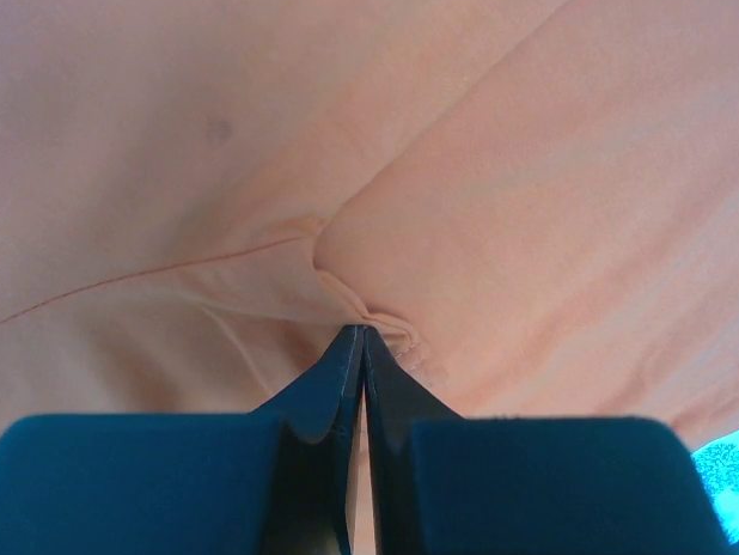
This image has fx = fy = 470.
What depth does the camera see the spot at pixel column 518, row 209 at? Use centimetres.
14.7

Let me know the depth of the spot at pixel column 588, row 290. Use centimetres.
17.0

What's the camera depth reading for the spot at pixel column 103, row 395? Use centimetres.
14.8

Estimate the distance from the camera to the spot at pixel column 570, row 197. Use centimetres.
14.9

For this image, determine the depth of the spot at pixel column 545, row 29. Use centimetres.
12.2

